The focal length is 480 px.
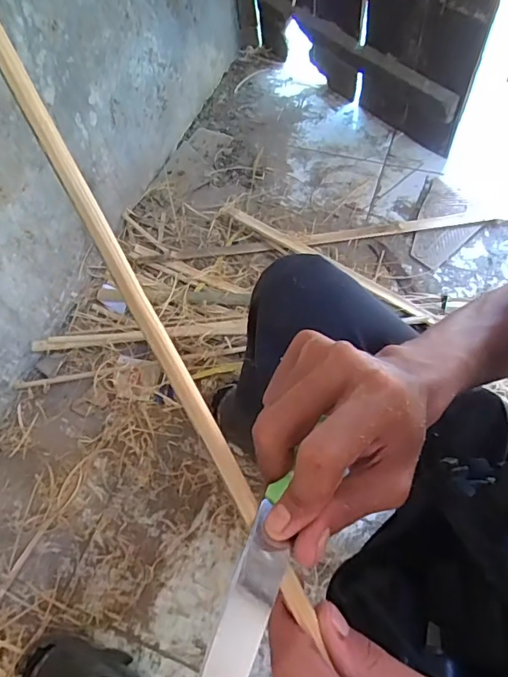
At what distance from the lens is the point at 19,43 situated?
815 millimetres

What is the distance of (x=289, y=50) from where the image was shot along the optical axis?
5.257ft

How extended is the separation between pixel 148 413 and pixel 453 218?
89.4cm

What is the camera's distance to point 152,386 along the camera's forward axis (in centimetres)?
104.8

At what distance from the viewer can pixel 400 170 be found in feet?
4.368

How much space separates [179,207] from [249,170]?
0.246 metres

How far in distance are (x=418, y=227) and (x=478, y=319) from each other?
88.2cm

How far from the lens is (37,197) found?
3.192 ft

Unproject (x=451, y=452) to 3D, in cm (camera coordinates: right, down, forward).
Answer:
(20.6, 11.5, 52.5)

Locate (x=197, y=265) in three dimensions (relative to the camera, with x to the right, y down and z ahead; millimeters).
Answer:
(-142, -189, 1197)

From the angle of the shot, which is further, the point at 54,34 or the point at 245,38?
the point at 245,38

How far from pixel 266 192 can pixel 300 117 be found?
37.3 centimetres

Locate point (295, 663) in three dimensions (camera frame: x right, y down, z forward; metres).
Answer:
(0.018, 0.139, 0.229)

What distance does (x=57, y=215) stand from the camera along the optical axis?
3.448ft

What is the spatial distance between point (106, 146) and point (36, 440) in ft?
2.268

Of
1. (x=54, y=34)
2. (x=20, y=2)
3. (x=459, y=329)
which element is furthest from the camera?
(x=54, y=34)

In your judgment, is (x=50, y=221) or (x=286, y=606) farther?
(x=50, y=221)

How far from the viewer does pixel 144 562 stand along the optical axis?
3.041 ft

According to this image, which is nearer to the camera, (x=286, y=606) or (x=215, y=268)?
(x=286, y=606)

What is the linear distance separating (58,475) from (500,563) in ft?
2.800

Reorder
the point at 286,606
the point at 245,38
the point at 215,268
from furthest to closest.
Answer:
1. the point at 245,38
2. the point at 215,268
3. the point at 286,606

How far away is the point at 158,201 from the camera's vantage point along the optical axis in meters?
1.331

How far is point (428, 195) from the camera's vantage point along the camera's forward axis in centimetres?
128.5
